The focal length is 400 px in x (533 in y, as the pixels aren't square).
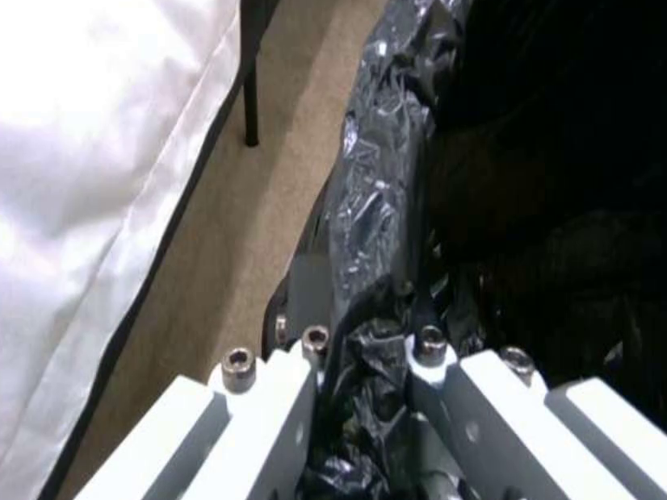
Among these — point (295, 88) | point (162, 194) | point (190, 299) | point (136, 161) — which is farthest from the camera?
point (295, 88)

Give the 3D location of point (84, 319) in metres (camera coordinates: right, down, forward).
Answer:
(-0.122, 0.026, 0.186)

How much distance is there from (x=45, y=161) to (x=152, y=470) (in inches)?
4.56

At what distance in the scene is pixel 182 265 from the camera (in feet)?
1.998

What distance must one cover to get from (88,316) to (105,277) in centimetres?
1.7

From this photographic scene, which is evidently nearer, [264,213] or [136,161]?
[136,161]

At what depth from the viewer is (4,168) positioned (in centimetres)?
12.1

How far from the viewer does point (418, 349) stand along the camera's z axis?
101mm

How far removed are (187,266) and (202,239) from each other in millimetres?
44

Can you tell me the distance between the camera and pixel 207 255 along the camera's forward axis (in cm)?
62.5

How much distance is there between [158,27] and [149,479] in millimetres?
180

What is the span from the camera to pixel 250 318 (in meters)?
0.590

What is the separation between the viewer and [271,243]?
25.73 inches

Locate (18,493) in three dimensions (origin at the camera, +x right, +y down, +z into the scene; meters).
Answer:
(-0.137, 0.080, 0.164)

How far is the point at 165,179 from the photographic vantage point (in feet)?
0.781

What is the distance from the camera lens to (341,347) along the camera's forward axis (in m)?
0.098

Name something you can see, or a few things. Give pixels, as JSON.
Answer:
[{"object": "glossy bag", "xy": [377, 199]}]

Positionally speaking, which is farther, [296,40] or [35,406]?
[296,40]
